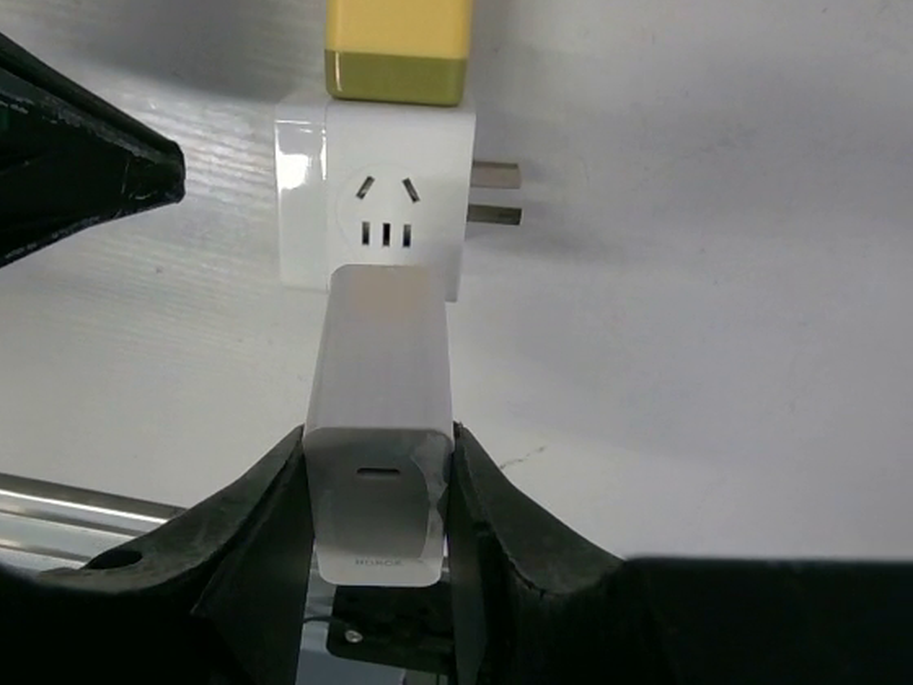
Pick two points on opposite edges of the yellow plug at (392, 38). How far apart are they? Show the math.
True size ≈ 3.9 cm
Opposite edges: (326, 38), (468, 38)
Size in the image = 468 - 326 = 142 px
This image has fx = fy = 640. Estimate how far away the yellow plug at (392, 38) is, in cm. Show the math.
Distance = focal length * true size / size in the image = 640 * 3.9 / 142 = 17.6 cm
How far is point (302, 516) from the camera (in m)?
0.091
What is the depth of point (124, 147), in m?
0.164
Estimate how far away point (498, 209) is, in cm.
23.3
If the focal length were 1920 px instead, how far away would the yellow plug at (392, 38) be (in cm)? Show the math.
Distance = focal length * true size / size in the image = 1920 * 3.9 / 142 = 52.7 cm
